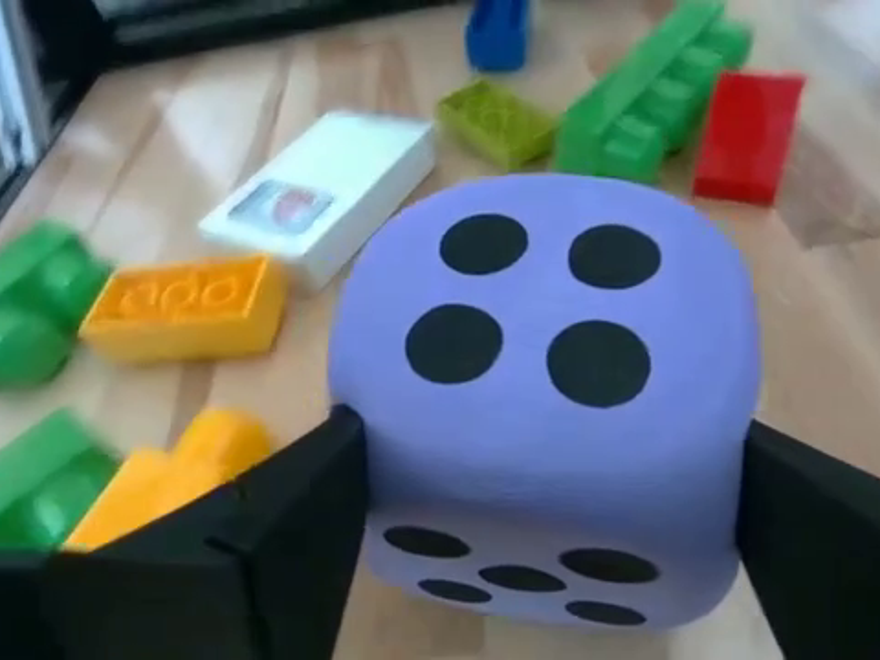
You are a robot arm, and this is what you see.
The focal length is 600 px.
the die at (545, 369) width, estimated: 2.7 in
the die at (545, 369) depth (from camera): 3.7 in
